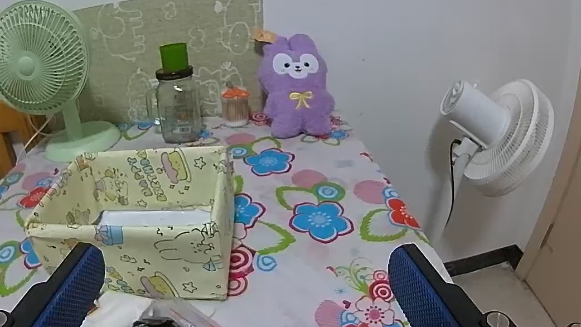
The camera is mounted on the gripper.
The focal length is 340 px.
To move the view from the white fan at 506,127 over to the purple plush rabbit at 299,105, should the frame pan left or right? -> Left
If this photo were printed on thin paper and viewed from the back against a light, which side would the yellow cartoon-print fabric box at 169,260 be on, right or left? -> Right
